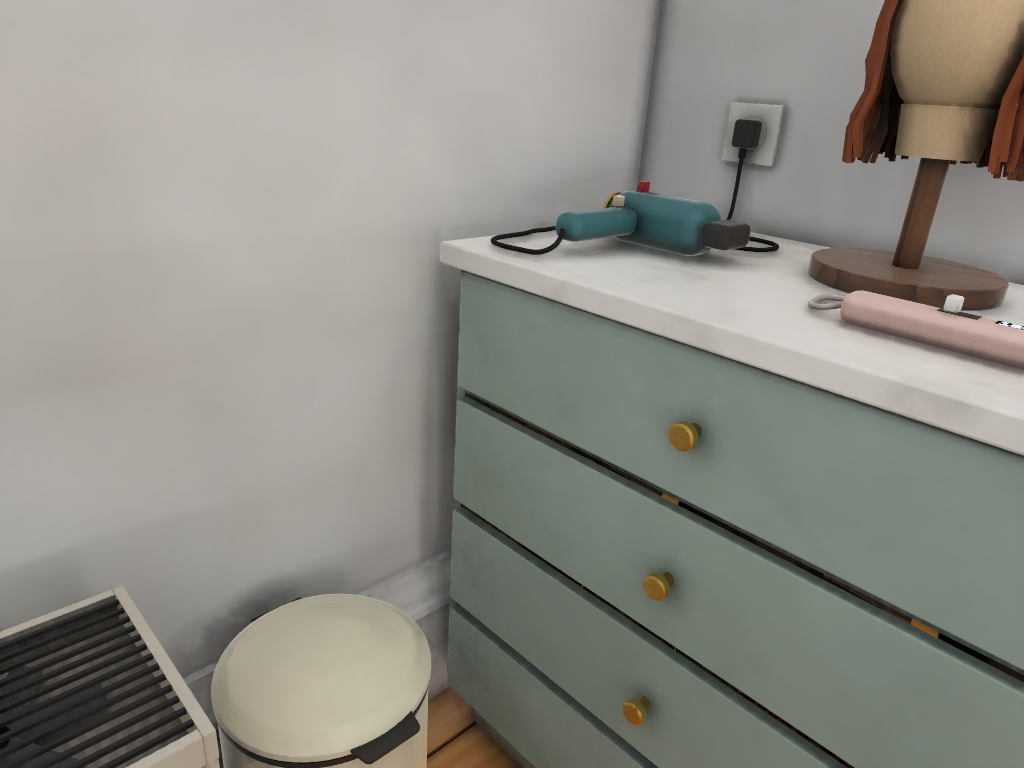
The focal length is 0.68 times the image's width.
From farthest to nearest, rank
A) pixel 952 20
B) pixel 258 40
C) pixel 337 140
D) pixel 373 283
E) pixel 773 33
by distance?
pixel 773 33, pixel 373 283, pixel 337 140, pixel 258 40, pixel 952 20

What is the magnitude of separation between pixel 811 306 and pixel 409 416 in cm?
57.3

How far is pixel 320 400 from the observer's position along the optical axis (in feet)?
2.965

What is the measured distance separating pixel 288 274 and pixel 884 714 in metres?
0.739

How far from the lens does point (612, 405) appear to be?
0.734 m

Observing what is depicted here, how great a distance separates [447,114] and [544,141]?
186 mm

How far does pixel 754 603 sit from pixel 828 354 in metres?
0.255

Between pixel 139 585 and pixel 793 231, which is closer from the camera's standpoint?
pixel 139 585

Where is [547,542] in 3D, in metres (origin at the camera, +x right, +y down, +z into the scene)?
(0.044, 0.195, 0.861)

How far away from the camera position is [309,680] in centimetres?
76.9

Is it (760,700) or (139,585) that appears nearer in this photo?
(760,700)

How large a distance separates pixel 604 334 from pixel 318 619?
0.492m

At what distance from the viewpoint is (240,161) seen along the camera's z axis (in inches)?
29.05

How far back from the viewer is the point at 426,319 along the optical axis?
983 millimetres

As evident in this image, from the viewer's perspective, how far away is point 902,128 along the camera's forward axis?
0.737 metres

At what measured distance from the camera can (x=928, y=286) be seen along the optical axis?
2.307 ft

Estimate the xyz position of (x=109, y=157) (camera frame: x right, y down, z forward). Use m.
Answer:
(-0.376, -0.212, 0.654)

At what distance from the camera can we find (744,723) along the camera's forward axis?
701 mm

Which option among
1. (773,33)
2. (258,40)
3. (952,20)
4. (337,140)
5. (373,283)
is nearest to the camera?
(952,20)

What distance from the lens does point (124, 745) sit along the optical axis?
20.67 inches

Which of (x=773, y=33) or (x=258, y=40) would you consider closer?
(x=258, y=40)

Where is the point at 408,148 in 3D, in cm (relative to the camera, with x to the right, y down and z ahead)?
(-12.9, -29.4, 87.4)

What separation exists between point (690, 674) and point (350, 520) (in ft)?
1.672
